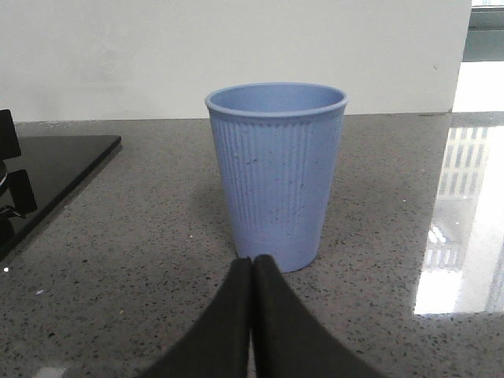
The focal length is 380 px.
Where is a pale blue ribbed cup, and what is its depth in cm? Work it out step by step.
Pixel: (276, 173)
Edge pixels: (218, 163), (330, 183)
Span in pixels = √((330 - 218)² + (183 - 163)²) = 114 px
True span ≈ 6.6 cm
Distance from the camera = focal length · true span / span in pixels = 380 · 6.6 / 114 = 22.0 cm
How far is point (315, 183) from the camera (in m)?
0.212
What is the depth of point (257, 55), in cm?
52.3
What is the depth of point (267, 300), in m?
0.086
